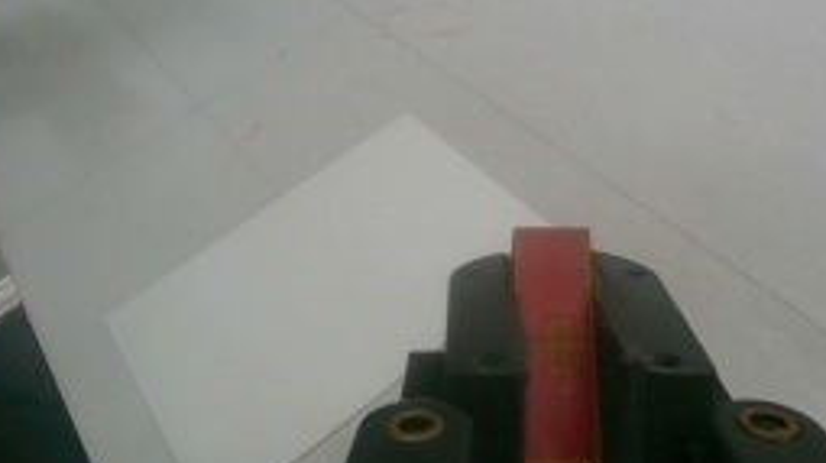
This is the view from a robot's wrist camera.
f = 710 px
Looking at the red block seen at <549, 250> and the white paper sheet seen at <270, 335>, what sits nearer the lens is the red block.
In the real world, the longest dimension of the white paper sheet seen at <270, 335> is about 14.5 centimetres.
